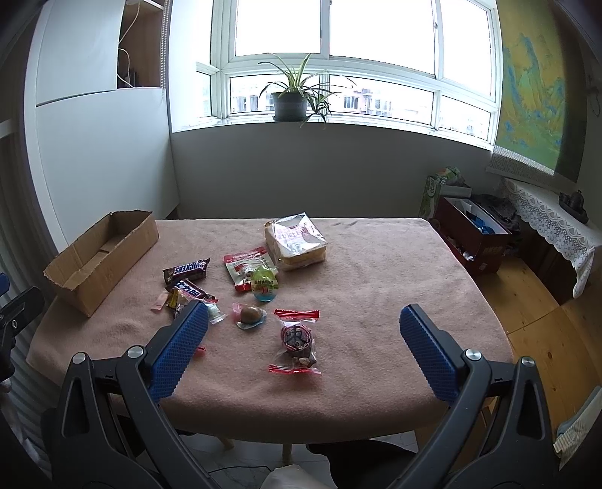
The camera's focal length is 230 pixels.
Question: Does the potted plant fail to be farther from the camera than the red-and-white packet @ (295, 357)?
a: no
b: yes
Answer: a

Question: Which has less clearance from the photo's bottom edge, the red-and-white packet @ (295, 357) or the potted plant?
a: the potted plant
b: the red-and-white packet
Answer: b

